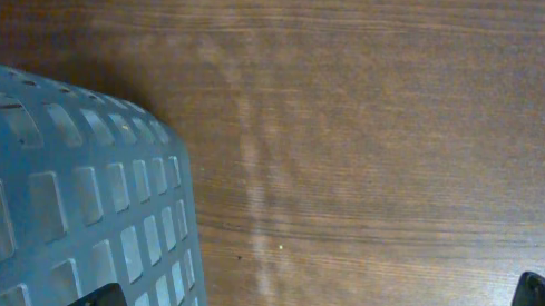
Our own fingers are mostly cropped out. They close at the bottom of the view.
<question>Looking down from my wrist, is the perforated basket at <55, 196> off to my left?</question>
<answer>Yes.</answer>
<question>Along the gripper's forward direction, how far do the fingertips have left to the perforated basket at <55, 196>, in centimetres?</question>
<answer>5.2 cm.</answer>
